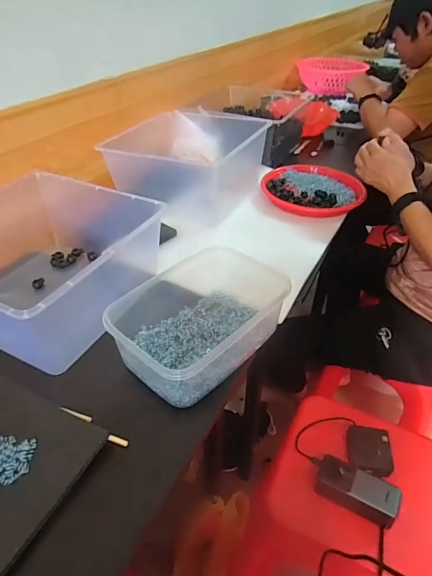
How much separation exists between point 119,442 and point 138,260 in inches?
11.80

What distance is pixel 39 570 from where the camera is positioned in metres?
0.378

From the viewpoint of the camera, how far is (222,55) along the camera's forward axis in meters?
1.195

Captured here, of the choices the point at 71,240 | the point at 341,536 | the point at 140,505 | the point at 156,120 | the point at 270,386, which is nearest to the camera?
the point at 140,505

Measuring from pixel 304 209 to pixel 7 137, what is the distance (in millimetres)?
601

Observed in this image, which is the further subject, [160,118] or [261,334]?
[160,118]

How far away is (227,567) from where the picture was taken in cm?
86.8

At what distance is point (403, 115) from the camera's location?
1.220 meters

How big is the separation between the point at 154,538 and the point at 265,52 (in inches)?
66.25

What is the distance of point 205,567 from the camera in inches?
35.41

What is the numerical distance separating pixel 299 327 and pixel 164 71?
84.3 centimetres

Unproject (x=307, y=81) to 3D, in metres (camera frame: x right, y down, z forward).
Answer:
(0.418, -0.942, 1.769)

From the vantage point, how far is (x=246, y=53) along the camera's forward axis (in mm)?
1467

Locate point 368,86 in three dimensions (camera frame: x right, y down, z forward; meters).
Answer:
(0.551, -0.731, 1.406)

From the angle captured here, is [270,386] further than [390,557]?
Yes

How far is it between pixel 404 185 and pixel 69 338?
2.233 feet

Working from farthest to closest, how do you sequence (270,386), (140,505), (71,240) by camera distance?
(270,386)
(71,240)
(140,505)

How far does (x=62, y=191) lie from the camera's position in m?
0.736

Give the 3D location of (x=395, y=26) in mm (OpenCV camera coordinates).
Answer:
(599, -875, 1298)

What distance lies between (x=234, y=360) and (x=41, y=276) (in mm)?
402

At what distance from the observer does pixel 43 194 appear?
0.745 meters

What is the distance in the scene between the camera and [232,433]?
4.026 ft
